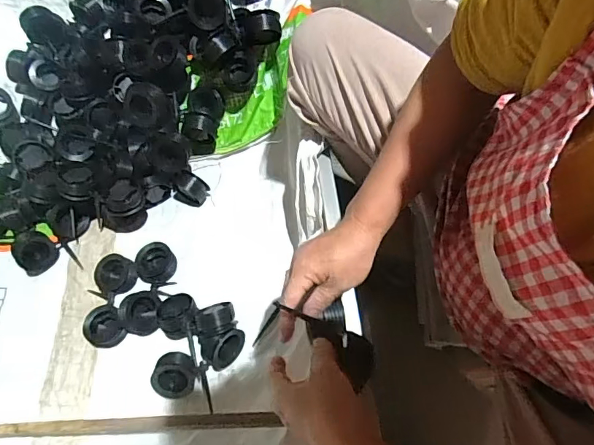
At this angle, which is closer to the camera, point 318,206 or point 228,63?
point 318,206

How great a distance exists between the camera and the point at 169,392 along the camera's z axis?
60.6cm

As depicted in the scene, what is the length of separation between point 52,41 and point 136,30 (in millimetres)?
161

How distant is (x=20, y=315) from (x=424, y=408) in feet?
2.078

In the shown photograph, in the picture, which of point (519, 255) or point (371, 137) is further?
point (371, 137)

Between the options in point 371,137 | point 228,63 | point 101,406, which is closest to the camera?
point 371,137

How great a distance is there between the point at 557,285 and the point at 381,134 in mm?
305

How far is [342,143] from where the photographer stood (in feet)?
1.837

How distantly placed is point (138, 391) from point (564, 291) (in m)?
0.582

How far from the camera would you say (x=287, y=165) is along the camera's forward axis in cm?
68.8

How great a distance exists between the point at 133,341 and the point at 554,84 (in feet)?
2.052

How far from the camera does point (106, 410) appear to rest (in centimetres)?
61.6

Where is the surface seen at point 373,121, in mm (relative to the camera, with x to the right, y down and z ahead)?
(89, -118, 507)

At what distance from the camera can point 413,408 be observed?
1.948ft

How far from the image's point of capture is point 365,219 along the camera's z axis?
410 mm

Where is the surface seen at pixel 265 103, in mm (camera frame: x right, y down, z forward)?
(-54, -203, 736)

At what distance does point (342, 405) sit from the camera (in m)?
0.324

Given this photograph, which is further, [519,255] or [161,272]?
[161,272]

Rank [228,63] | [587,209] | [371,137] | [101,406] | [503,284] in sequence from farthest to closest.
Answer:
[228,63] > [101,406] > [371,137] > [503,284] > [587,209]

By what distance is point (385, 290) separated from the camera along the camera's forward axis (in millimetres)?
730

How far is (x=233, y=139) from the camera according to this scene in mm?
756

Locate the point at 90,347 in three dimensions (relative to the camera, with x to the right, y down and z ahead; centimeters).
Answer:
(-31.2, 18.9, 65.4)

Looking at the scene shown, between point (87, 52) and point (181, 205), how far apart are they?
300 mm
